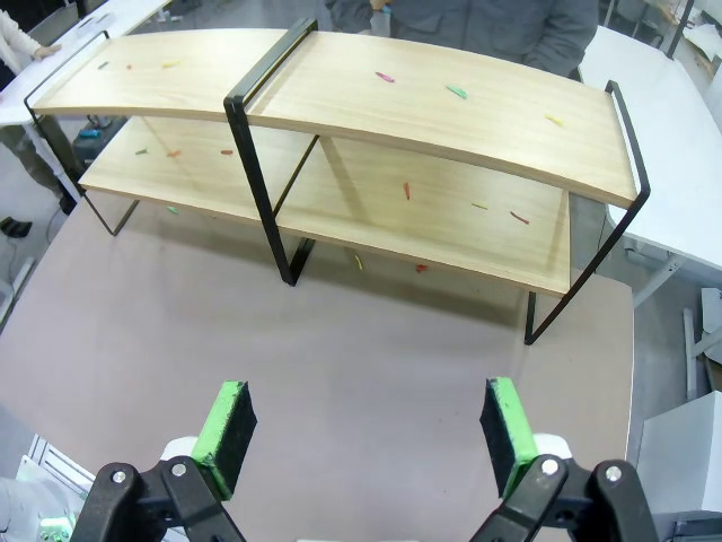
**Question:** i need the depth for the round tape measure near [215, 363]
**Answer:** The camera can't see the round tape measure from here.

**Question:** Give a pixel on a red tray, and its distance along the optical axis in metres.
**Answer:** I can't tell, because I don't see any red tray.

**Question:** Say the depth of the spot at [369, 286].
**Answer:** Approx. 0.664 meters

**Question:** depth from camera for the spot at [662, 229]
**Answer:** Approx. 0.720 meters

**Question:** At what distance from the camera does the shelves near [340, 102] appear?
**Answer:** Approx. 0.380 meters

